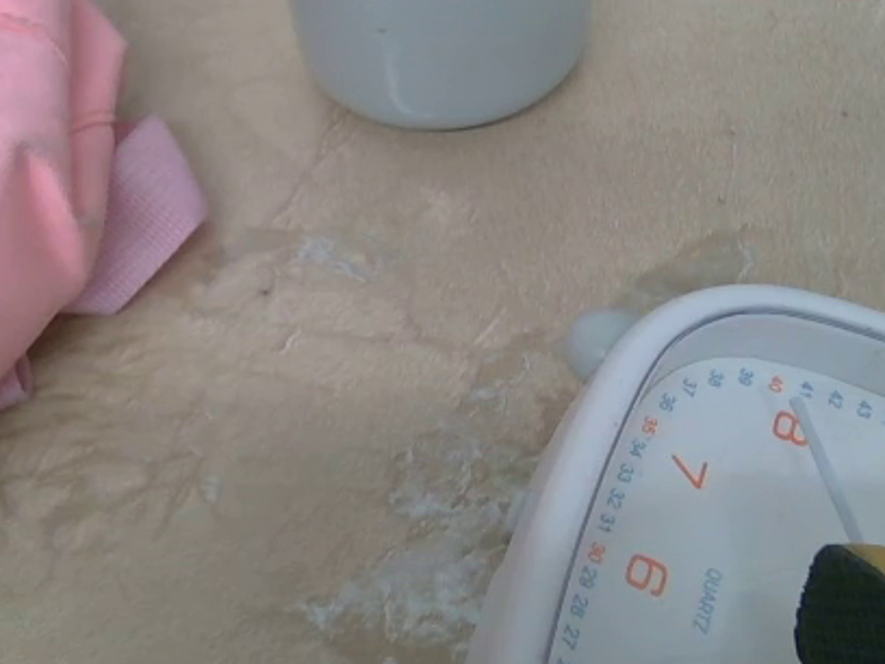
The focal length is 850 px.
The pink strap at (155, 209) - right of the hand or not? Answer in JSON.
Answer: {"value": false}
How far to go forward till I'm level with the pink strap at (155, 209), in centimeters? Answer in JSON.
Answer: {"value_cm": 11.5}
